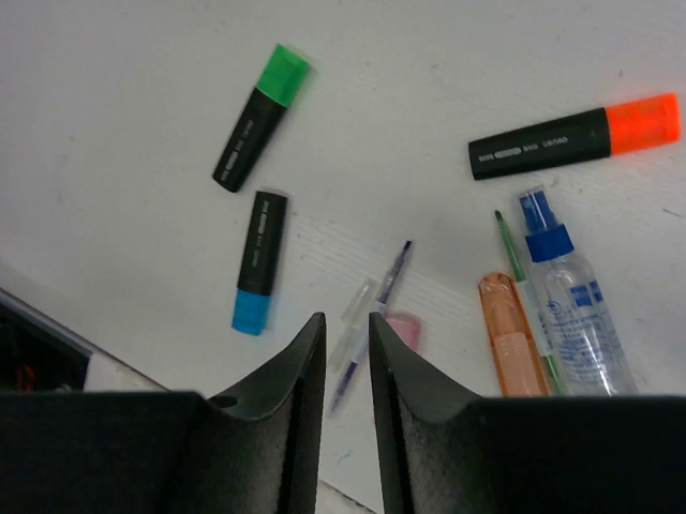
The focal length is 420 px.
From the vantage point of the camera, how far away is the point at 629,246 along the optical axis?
239 millimetres

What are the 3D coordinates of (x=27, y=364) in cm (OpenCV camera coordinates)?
(-30.4, 9.5, 39.0)

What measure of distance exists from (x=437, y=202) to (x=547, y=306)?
0.091 meters

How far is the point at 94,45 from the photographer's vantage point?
0.337m

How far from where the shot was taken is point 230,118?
30.8 cm

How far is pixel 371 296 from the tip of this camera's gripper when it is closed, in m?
0.144

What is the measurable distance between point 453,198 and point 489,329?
85mm

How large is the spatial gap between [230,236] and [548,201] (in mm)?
222

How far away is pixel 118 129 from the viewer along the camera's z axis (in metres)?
0.342

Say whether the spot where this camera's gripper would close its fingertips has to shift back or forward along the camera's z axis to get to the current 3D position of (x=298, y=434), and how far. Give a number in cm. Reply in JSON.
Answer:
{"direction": "back", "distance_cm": 6.0}

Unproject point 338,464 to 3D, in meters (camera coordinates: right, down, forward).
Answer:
(-0.010, 0.153, 0.319)

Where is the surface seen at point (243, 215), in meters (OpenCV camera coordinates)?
(-0.081, -0.036, 0.316)

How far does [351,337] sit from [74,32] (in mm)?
335

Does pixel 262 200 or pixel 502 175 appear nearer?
pixel 502 175

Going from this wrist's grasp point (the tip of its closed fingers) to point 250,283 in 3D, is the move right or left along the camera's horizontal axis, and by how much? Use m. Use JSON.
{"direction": "left", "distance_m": 0.071}

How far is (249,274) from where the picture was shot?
0.995 ft

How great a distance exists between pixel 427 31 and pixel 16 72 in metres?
0.360

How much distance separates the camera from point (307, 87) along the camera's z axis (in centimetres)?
28.7

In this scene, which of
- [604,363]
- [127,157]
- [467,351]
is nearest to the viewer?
[604,363]

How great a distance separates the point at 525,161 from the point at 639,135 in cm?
5.6

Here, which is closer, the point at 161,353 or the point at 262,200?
the point at 262,200

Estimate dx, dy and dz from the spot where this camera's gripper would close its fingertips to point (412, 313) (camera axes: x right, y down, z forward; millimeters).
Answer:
(42, 16, 136)

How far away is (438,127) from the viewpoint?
26.3cm

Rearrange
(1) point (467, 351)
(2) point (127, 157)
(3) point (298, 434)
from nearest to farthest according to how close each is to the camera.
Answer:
(3) point (298, 434) < (1) point (467, 351) < (2) point (127, 157)

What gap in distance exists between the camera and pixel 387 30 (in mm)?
265

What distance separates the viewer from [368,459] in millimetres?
310

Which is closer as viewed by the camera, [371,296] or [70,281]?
[371,296]
